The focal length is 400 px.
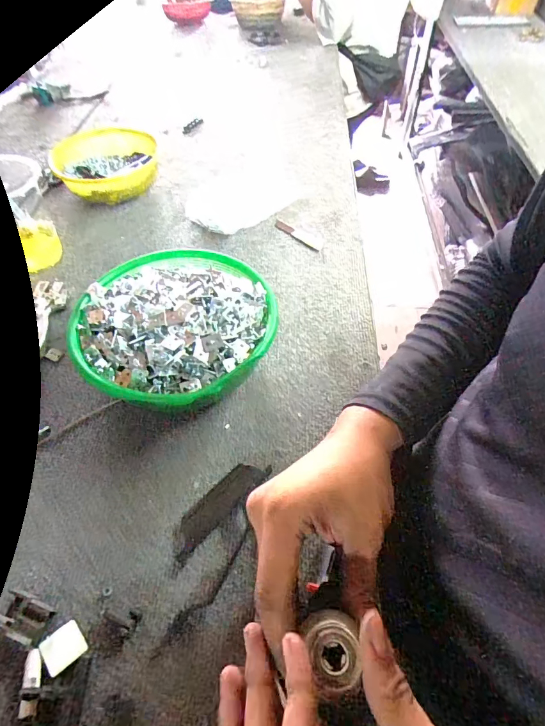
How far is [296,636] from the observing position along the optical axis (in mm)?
210

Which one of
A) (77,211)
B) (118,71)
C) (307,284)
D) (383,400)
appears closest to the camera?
(383,400)

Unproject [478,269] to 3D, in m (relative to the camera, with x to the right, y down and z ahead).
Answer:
(0.192, -0.087, 0.376)

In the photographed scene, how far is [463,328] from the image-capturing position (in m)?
0.340

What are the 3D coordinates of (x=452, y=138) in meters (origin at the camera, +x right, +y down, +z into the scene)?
(0.872, -1.088, 1.953)

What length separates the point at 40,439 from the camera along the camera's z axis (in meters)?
0.443

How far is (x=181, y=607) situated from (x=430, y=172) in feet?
9.053

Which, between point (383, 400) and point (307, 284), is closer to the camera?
point (383, 400)

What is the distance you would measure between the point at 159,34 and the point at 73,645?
848 mm

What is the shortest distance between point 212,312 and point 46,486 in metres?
0.251

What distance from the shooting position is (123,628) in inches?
13.36

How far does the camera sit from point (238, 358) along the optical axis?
437 millimetres

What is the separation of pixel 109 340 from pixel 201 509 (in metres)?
0.199

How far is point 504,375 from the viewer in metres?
0.220

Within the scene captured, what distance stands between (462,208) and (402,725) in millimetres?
2303

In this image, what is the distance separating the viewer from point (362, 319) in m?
0.565

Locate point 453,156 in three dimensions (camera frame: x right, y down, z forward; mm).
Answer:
(775, -887, 1730)

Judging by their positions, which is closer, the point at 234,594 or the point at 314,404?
the point at 234,594

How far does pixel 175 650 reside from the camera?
0.334 meters

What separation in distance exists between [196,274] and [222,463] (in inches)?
8.82

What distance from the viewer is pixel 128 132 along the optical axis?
71.5 cm

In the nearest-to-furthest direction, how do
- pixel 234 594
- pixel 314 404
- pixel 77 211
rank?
pixel 234 594
pixel 314 404
pixel 77 211

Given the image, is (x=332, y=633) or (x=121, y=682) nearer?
(x=332, y=633)
